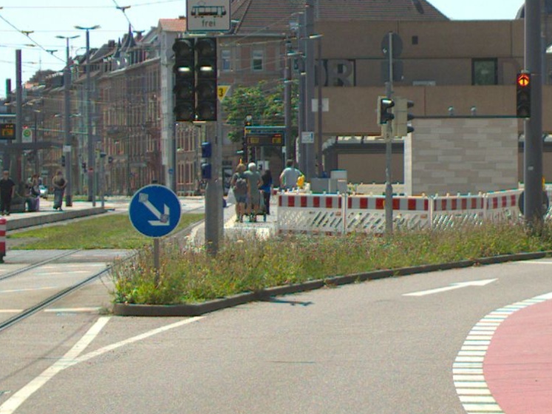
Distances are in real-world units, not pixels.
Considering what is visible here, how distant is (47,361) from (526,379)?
169 inches

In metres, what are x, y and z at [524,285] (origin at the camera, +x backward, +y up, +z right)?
(-35.09, -1.08, 3.45)

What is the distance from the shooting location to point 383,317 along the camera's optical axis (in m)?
28.0

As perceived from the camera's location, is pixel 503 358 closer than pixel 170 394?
No

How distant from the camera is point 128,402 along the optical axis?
697 inches

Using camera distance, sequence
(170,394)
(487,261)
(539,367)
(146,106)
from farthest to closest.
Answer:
1. (487,261)
2. (146,106)
3. (539,367)
4. (170,394)

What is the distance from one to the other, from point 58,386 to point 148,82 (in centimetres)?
963

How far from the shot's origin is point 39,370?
68.9 ft

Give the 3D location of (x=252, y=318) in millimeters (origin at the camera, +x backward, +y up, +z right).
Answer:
(-27653, -1208, -258)

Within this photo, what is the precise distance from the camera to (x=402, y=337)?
25.1 metres

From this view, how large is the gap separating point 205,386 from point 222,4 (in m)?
13.8

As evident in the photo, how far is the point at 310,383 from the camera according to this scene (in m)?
19.8

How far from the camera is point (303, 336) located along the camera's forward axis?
82.1 feet

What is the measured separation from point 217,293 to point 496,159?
117 ft

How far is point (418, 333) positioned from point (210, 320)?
268cm

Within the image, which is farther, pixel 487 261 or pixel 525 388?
pixel 487 261

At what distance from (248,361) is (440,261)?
1697 centimetres

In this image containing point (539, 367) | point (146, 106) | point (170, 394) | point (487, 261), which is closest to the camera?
point (170, 394)

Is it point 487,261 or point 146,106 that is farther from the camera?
point 487,261

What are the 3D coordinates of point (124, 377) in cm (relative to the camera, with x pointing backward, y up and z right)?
(-2031, -135, -121)

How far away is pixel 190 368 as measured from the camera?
843 inches

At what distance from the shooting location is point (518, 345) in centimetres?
2407

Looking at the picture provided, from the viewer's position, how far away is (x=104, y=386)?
19.3 metres
